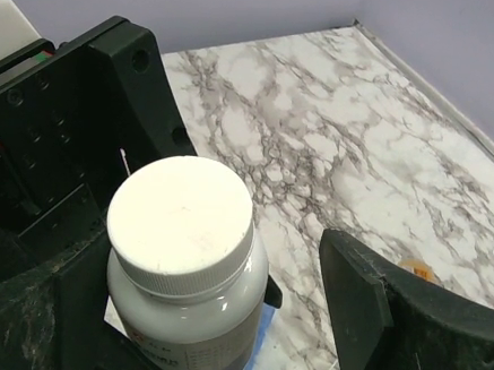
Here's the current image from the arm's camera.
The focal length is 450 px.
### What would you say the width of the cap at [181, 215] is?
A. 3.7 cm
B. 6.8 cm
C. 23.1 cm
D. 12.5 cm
A

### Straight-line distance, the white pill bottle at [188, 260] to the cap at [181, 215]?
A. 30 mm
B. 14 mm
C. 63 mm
B

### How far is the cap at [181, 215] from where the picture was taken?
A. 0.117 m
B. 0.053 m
A

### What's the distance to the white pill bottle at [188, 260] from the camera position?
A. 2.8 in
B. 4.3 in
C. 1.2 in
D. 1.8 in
B

